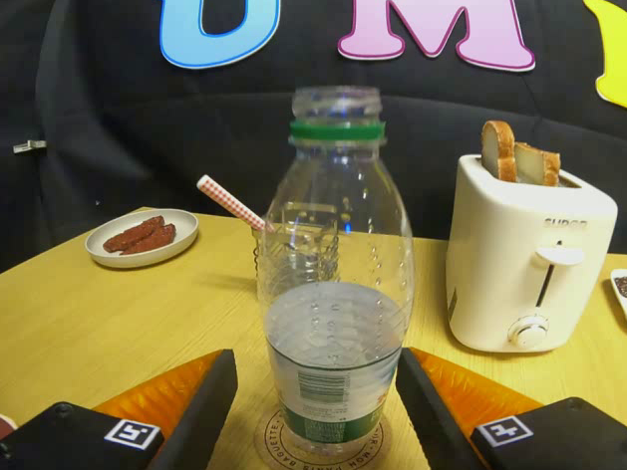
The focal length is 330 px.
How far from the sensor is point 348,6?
41.6 cm

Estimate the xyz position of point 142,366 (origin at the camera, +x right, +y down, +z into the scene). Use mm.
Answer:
(-153, 136, 241)

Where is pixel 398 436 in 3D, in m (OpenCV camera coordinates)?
(0.050, 0.141, 0.157)

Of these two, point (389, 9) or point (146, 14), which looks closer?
point (389, 9)

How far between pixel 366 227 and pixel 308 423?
108 millimetres

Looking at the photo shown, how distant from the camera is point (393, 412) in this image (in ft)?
0.584

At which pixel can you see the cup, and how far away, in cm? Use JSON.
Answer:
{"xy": [296, 251], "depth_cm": 9.7}

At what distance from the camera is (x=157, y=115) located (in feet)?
2.051

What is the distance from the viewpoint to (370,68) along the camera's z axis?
0.457 m

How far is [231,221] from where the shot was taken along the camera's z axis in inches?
23.62

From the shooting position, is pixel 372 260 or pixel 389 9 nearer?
pixel 372 260

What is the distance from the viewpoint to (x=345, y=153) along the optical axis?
9.3 cm

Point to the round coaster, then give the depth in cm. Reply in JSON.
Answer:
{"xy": [281, 451], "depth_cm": 15.5}

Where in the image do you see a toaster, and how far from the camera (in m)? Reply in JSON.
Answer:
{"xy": [528, 262], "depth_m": 0.187}

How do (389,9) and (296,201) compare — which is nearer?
(296,201)

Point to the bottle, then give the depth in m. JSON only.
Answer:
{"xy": [335, 282], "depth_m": 0.096}

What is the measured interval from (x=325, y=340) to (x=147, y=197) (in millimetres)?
798

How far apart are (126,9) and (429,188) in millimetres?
871

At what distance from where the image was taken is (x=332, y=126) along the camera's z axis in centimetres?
8.9

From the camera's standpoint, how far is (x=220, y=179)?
65.0 centimetres

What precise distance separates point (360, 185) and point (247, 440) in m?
0.194
